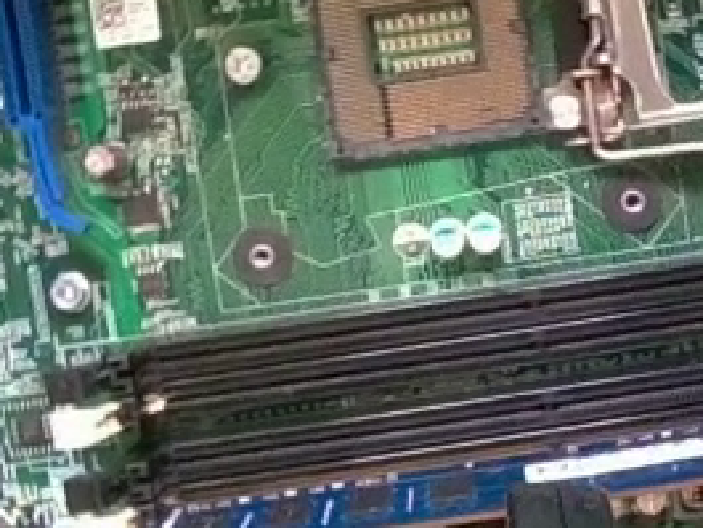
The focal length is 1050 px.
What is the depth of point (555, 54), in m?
0.209
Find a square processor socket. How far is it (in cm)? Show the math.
Location: (420, 22)
Opposite edges: (324, 56), (524, 27)
Apparent size = sqrt((524 - 324)^2 + (56 - 27)^2) = 202 px
Actual size: about 4.0 cm
Depth = focal length * actual size / apparent size = 1050 * 4.0 / 202 = 20.8 cm
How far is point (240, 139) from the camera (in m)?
0.209
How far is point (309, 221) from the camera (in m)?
0.210
